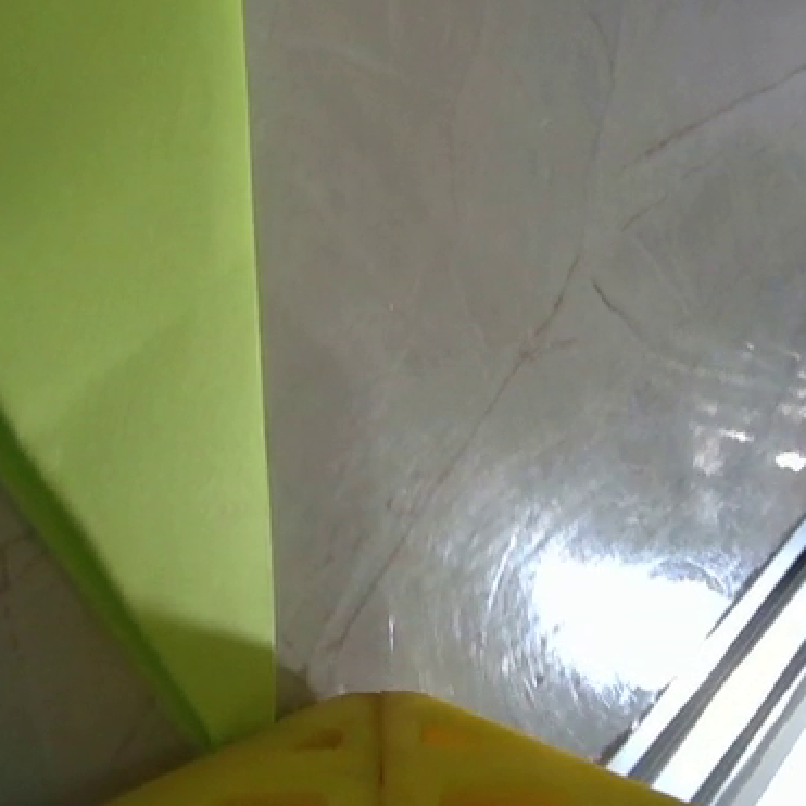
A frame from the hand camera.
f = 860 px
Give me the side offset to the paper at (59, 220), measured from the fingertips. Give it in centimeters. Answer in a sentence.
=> With respect to the gripper tips, the lateral displacement of the paper at (59, 220) is 2.1cm left.
